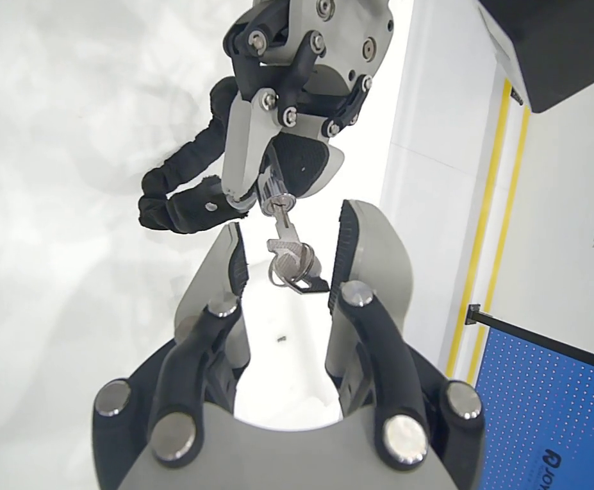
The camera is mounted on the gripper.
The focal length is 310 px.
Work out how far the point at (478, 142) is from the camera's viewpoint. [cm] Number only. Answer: 169
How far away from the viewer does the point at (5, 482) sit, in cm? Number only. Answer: 33
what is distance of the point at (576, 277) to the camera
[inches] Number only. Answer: 63
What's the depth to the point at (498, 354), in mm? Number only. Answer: 1931
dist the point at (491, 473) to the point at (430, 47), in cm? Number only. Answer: 252
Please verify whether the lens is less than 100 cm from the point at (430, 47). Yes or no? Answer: No.
